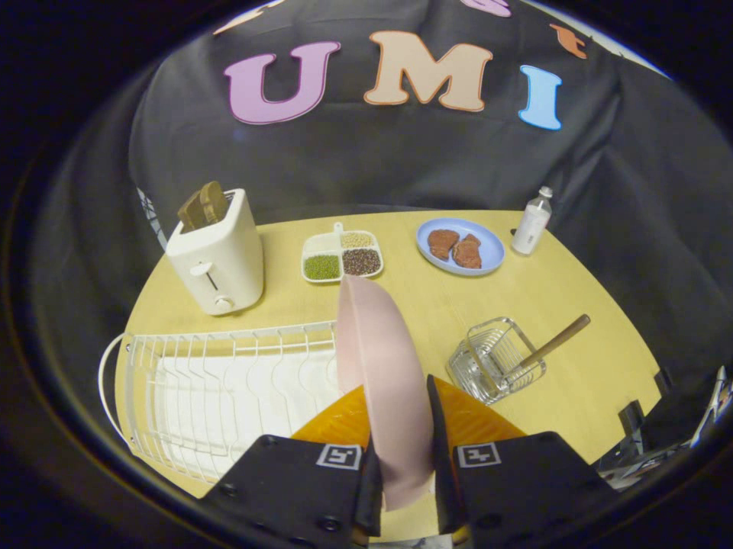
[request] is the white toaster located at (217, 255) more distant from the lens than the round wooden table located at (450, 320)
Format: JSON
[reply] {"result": false}
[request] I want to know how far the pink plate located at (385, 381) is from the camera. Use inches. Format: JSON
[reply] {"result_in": 3.5}
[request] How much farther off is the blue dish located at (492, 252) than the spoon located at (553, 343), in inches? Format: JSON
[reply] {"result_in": 12.7}
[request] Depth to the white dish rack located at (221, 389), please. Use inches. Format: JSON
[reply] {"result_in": 11.0}
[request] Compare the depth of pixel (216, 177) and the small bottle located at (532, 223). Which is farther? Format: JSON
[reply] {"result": "pixel (216, 177)"}
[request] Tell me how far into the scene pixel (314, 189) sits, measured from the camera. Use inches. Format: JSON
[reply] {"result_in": 27.9}
